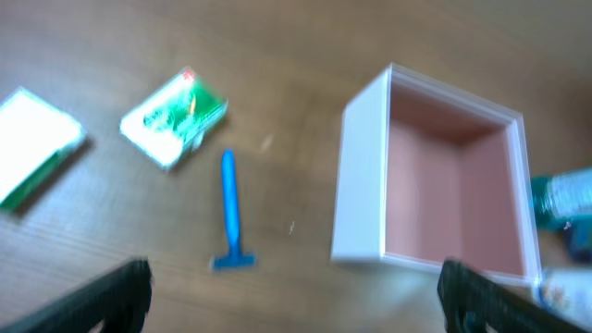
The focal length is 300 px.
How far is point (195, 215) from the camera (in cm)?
29.2
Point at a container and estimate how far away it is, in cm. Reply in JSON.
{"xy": [432, 206], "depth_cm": 39.6}
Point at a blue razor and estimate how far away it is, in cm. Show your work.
Pixel: (237, 259)
Opposite edges: (234, 154), (234, 267)
Span in the image = 267 - 154 = 113 px
Actual span ~ 11.2 cm
Distance = focal length * actual span / span in the image = 300 * 11.2 / 113 = 29.7 cm
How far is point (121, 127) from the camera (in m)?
0.27
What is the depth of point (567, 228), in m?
0.48
